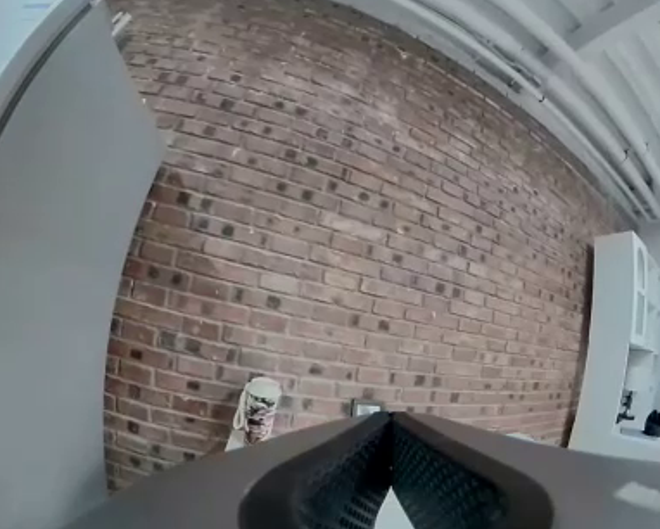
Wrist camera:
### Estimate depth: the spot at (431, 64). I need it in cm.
101.6 cm.

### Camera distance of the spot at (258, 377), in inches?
26.1 in.

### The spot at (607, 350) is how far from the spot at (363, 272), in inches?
54.4 in.

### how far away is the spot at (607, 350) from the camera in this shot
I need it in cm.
84.7 cm.

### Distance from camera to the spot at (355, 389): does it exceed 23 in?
Yes.

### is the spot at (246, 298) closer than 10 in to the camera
No.

